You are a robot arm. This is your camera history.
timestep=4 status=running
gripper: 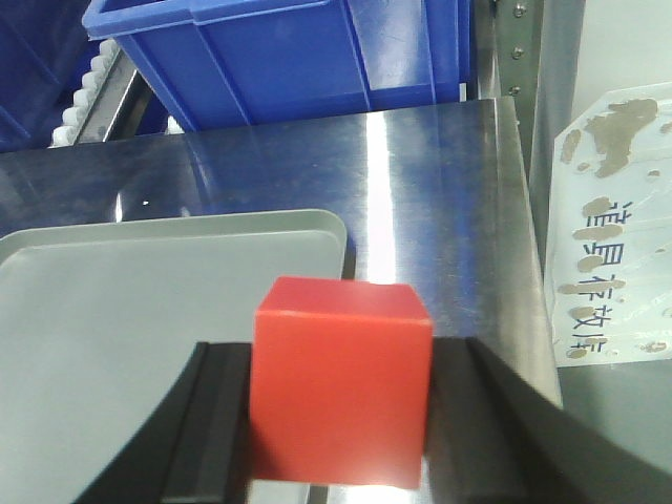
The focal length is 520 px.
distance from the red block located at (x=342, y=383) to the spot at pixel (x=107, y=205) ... 49 cm
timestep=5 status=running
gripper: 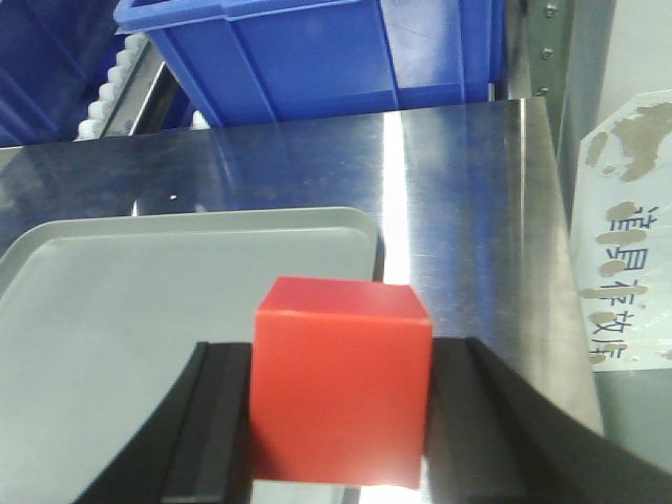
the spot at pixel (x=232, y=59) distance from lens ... 51 cm
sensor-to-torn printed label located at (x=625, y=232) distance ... 84 cm
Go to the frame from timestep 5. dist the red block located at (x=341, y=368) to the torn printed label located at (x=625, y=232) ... 88 cm
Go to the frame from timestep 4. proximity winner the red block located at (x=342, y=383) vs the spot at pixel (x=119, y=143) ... The red block located at (x=342, y=383)
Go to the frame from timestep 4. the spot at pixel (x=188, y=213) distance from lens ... 48 cm
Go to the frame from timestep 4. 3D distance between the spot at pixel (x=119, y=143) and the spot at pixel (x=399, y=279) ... 40 cm
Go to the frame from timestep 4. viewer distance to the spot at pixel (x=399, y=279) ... 37 cm
